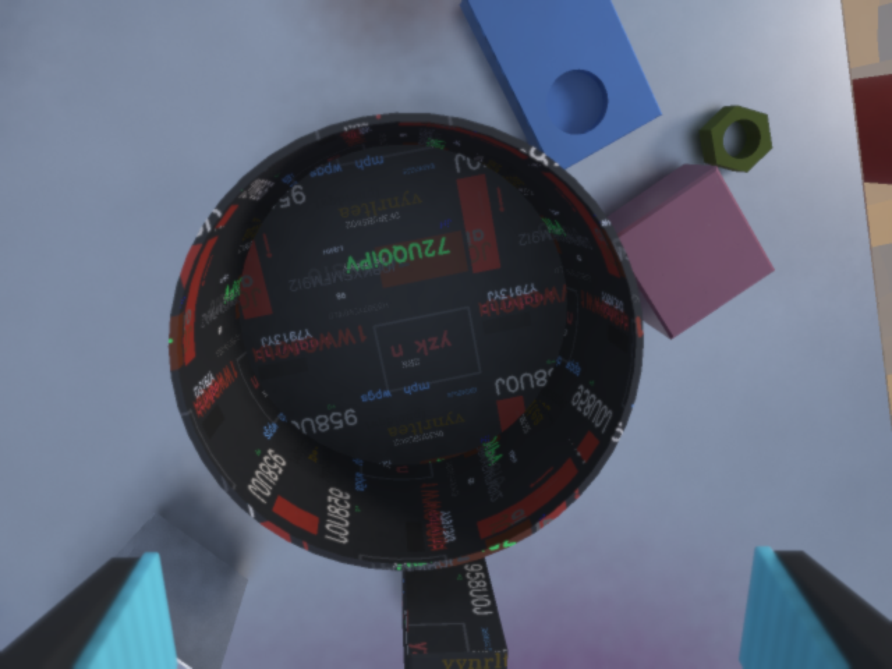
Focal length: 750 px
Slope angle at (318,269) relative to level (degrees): 0
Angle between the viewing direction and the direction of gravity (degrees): 15
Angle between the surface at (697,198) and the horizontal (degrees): 0
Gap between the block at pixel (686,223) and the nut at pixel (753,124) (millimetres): 6
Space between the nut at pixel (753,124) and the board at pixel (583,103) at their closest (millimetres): 19
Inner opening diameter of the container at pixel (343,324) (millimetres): 124
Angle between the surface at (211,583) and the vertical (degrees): 0
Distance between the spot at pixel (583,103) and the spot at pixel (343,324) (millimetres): 107
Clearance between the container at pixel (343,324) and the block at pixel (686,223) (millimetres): 6
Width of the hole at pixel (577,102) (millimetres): 20
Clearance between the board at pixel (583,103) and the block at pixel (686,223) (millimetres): 20
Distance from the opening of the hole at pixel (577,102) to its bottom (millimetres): 6
